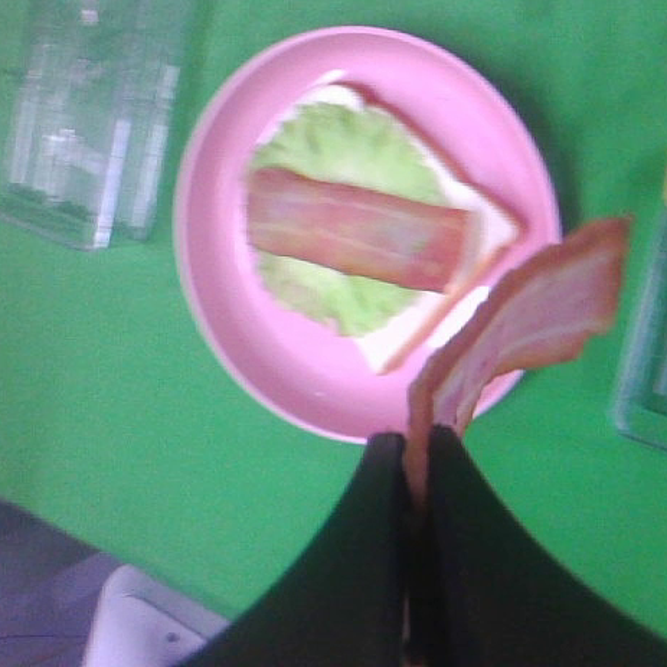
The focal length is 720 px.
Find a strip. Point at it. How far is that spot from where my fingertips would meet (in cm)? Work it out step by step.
Where the fingertips would meet: pixel (400, 483), depth ≈ 12.0 cm
Strip: pixel (349, 228), depth ≈ 35.9 cm
Forward = object depth − fingertip depth = 35.9 − 12.0 = 23.9 cm
Right of the fingertips ≈ -2.5 cm
Down from the fingertips ≈ -6.5 cm
Distance = √(forward² + right² + down²) = √(23.9² + (-2.5)² + (-6.5)²) = 24.9 cm
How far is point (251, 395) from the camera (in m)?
0.425
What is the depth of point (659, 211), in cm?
33.7
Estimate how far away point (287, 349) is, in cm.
40.4
